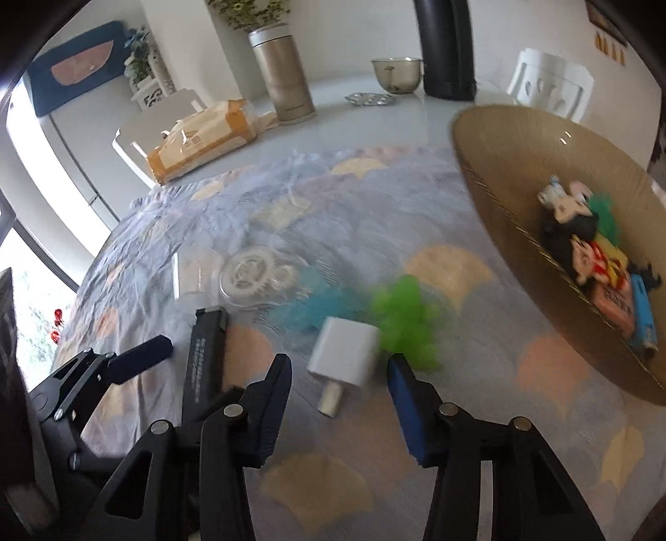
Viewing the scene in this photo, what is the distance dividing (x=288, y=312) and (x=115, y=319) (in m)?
0.204

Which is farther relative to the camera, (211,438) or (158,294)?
(158,294)

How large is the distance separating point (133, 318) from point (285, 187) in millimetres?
196

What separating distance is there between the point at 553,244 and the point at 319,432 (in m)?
0.182

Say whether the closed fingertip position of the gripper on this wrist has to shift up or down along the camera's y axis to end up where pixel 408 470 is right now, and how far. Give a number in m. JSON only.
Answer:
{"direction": "down", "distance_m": 0.044}

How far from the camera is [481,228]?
0.162 meters

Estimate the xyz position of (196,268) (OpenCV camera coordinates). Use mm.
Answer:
(-100, -19, 165)

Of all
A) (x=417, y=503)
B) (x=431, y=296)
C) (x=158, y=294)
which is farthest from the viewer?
(x=158, y=294)

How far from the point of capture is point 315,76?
66.6cm

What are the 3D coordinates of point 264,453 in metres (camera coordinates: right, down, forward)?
(-0.023, 0.051, 0.069)

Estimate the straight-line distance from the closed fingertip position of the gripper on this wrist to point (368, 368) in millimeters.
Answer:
28

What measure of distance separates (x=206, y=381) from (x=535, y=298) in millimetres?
172

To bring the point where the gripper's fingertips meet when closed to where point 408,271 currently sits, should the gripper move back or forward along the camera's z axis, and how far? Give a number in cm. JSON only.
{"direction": "forward", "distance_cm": 2.5}

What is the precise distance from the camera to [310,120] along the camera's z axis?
1.176 feet

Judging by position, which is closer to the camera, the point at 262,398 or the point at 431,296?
the point at 262,398

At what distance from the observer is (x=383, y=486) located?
93 millimetres

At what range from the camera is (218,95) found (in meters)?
0.594

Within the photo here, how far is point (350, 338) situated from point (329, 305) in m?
0.030

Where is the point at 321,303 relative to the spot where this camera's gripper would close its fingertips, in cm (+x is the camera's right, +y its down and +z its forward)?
(-0.8, -3.2, 0.9)

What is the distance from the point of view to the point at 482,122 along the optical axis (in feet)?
0.452

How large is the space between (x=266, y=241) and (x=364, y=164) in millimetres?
128

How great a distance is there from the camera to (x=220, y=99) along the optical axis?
0.607 meters

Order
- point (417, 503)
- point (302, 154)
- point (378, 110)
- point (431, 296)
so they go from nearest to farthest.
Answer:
point (417, 503) < point (431, 296) < point (302, 154) < point (378, 110)

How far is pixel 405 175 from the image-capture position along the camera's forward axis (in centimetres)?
21.1

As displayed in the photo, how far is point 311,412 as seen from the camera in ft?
0.395

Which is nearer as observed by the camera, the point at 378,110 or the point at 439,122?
the point at 439,122

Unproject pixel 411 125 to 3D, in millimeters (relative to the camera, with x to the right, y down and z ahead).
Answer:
(104, -233, 284)
